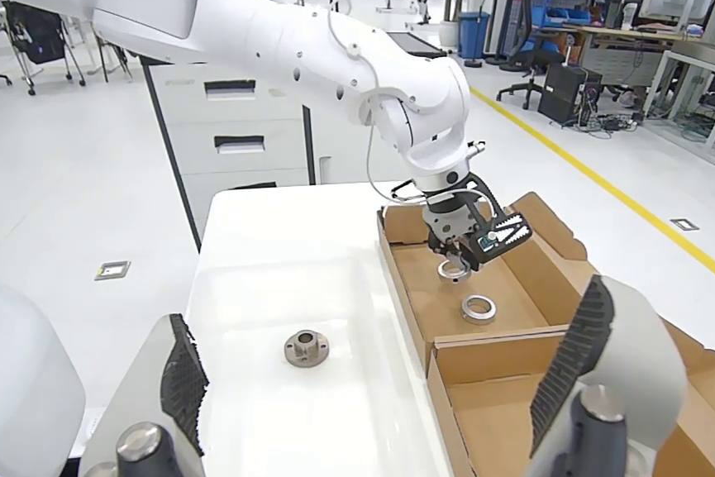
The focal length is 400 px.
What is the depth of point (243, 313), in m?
0.558
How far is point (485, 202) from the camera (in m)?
0.518
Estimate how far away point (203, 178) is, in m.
1.102
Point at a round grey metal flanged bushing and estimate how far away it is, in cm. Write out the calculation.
Pixel: (304, 350)
Endpoints: (284, 348), (328, 348)
Span in the image = 328 − 284 = 44 px
True span ≈ 5.4 cm
Distance = focal length × true span ÷ span in the image = 400 × 5.4 ÷ 44 = 49.1 cm
